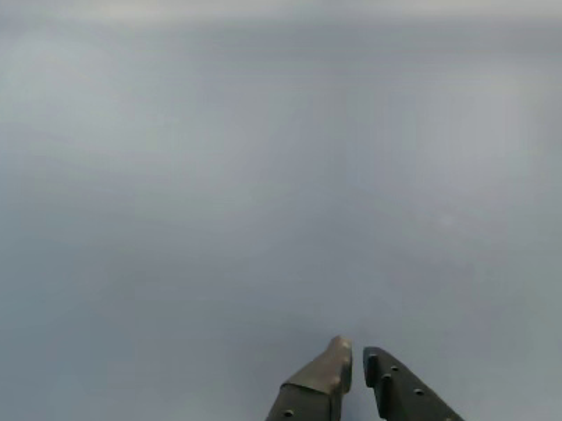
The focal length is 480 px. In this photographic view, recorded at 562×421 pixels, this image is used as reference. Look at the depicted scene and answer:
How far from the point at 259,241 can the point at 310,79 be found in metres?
0.079

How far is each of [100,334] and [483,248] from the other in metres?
0.138

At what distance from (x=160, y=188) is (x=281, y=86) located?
0.224 ft

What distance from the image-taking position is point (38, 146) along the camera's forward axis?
21.5 centimetres

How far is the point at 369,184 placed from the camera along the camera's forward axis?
0.613 ft

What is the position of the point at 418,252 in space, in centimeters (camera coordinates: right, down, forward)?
(4.9, 1.5, 17.0)

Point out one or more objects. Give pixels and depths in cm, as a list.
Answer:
- bluish sheet (217, 167): 19.9 cm

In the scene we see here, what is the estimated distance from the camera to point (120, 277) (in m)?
0.180

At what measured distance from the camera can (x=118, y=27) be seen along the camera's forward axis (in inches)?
9.62

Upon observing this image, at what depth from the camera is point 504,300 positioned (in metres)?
0.157

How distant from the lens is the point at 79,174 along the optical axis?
20.5 centimetres

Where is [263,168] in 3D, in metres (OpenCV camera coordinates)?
(-0.007, -0.017, 0.196)

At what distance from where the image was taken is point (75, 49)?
0.241 metres

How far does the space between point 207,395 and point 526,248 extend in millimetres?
121

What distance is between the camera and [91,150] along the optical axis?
0.211 meters
